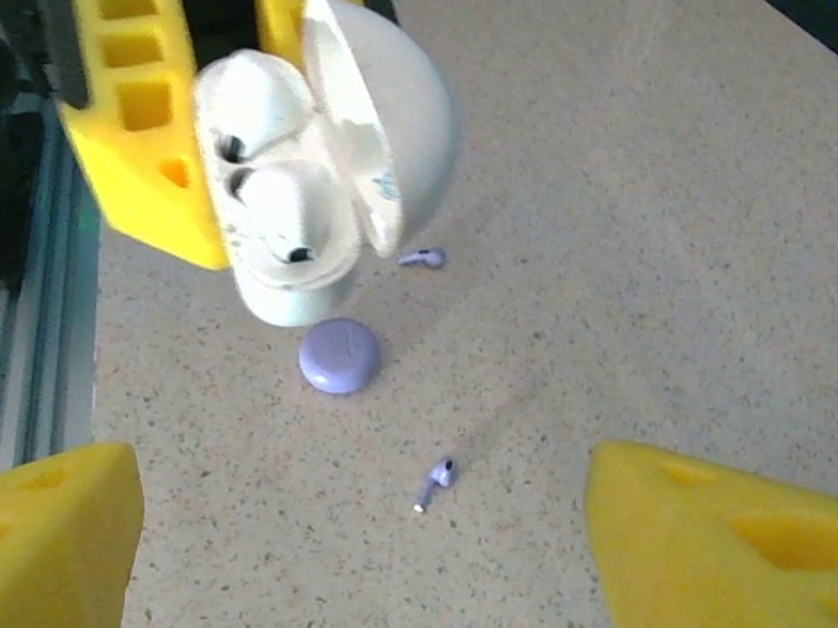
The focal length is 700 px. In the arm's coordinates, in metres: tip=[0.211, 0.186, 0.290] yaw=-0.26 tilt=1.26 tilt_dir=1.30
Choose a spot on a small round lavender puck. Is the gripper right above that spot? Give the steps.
Small round lavender puck: pixel (339, 357)
Going straight down, the gripper lands: below the picture
Gap right in the picture: about -0.008 m
Gap up in the picture: about 0.201 m
Picture right, in the arm's axes = (cos(yaw), sin(yaw)) = (cos(-0.26), sin(-0.26)) = (0.966, -0.257)
Picture up, in the arm's axes = (-sin(yaw), cos(yaw)) = (0.257, 0.966)
Move = gap right * picture right + gap up * picture up = -0.008 * (0.966, -0.257) + 0.201 * (0.257, 0.966) = (0.044, 0.196) m
Goal = tip + move = (0.211, 0.186) + (0.044, 0.196) = (0.255, 0.382) m
Distance to move = sqrt(0.044^2 + 0.196^2) = 0.201 m
Lined up (within 0.02 m)? 0.201 >= 0.02, so no
